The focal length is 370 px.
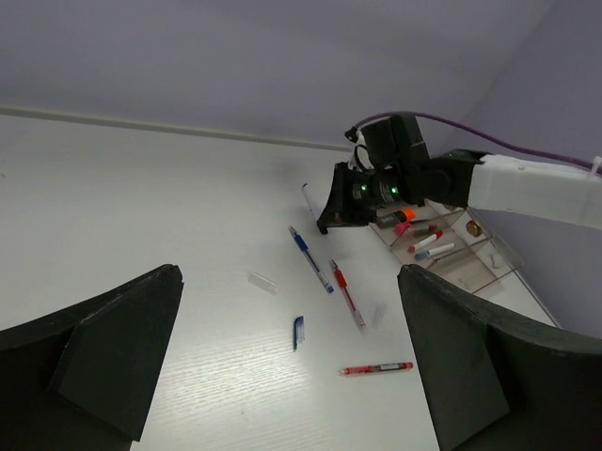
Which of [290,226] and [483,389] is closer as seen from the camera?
[483,389]

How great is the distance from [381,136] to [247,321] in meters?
0.30

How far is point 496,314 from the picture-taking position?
0.09 m

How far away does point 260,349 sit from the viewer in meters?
0.46

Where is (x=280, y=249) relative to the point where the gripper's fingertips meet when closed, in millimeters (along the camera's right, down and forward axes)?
(-31, 13, 440)

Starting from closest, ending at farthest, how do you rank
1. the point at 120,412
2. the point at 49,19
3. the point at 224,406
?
the point at 120,412
the point at 224,406
the point at 49,19

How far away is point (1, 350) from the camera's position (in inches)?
2.52

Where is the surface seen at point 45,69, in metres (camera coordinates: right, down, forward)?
(-0.404, -0.254, 0.570)

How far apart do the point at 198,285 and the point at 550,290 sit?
75.0 cm

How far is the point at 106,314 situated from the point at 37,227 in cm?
45.7

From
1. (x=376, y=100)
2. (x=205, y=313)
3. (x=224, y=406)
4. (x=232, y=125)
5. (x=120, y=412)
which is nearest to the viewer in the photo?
(x=120, y=412)

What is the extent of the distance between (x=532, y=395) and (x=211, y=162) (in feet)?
2.14

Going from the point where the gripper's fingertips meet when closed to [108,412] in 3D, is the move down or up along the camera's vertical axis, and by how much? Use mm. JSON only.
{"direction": "down", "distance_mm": 31}

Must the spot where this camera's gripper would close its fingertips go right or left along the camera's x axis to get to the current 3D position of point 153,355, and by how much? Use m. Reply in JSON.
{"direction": "left", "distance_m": 0.045}

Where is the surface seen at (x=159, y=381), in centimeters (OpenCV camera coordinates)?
(-15.5, 16.2, 39.2)

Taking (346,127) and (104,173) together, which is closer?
(104,173)

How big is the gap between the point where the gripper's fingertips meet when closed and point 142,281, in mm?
56

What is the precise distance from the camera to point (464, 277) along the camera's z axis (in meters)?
0.72

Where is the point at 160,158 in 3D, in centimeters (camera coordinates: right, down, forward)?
(-24.3, -12.3, 62.1)

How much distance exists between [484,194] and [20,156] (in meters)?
0.62

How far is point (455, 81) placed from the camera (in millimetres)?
869

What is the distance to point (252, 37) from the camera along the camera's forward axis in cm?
63.6

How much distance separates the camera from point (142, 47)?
0.59 meters

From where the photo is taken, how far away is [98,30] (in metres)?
0.55

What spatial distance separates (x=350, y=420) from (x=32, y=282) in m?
0.40

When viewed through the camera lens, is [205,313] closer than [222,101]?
Yes

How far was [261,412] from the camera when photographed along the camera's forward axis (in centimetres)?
41.2
